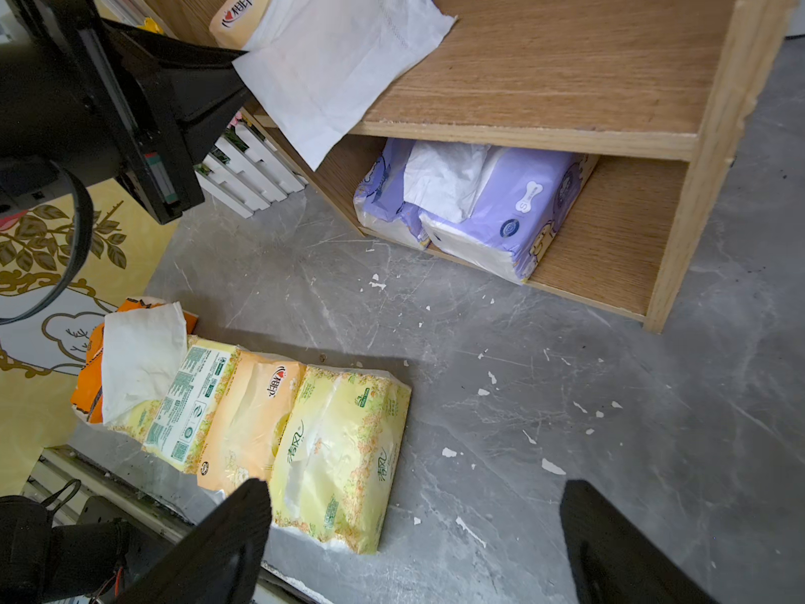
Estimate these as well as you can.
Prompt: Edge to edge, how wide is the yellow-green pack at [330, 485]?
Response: 9.6 cm.

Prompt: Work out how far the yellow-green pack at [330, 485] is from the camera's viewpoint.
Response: 25.5 cm.

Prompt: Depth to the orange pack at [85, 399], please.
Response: 41.0 cm.

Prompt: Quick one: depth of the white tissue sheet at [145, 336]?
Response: 39.9 cm.

